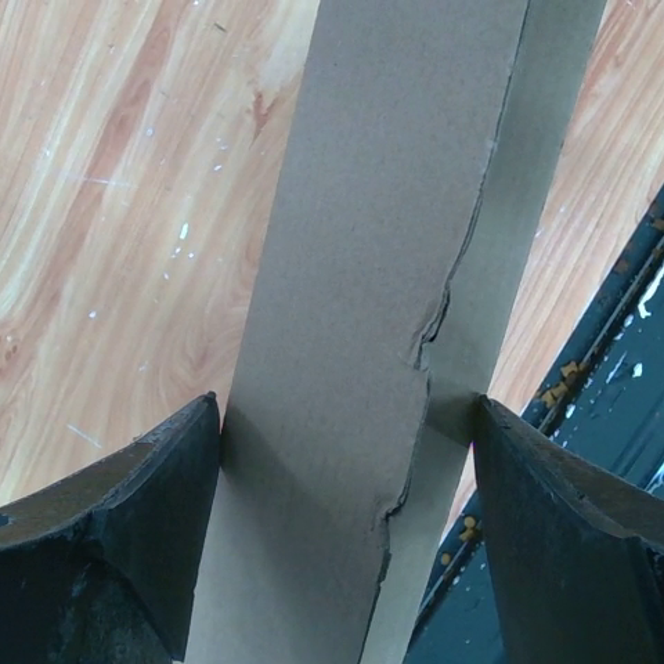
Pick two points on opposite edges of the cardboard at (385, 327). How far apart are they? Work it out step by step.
Actual size ≈ 5.7 cm
Opposite edges: (252, 297), (497, 354)
Size in pixels = √((497 - 252)² + (354 - 297)²) = 252 px
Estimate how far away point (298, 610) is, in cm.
13.0
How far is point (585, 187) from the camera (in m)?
0.314
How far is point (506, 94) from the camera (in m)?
0.109
